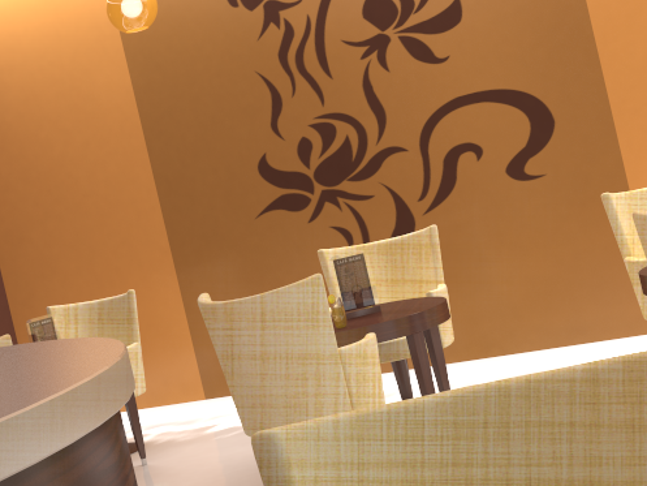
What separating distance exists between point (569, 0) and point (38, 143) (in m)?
3.91

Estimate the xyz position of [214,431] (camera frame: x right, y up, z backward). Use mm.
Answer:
(-708, -1222, -7449)

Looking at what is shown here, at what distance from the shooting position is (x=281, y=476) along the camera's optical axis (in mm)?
1768

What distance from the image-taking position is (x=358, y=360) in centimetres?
510

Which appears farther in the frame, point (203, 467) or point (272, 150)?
point (272, 150)

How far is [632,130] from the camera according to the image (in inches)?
273

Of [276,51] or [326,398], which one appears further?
[276,51]

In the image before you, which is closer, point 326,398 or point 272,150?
point 326,398

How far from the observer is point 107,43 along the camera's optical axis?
8117mm

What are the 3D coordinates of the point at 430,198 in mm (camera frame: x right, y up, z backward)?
(667, 280, -7410)

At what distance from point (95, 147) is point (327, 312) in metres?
3.81

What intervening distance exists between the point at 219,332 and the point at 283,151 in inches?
110

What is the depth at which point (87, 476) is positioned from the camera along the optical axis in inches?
90.2

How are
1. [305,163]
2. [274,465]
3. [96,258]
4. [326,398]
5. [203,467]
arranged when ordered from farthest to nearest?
1. [96,258]
2. [305,163]
3. [203,467]
4. [326,398]
5. [274,465]

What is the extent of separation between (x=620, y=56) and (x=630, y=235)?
49.7 inches

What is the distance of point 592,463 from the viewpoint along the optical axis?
1.89m

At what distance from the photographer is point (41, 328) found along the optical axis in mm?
6687

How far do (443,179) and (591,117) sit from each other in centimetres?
96

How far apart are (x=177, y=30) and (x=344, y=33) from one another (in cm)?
122

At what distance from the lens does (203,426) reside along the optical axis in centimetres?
772

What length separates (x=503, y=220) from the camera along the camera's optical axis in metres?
7.26

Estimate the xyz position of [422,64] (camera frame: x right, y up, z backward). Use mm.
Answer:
(612, 1116, -7320)

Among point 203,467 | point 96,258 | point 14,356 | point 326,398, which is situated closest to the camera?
point 14,356
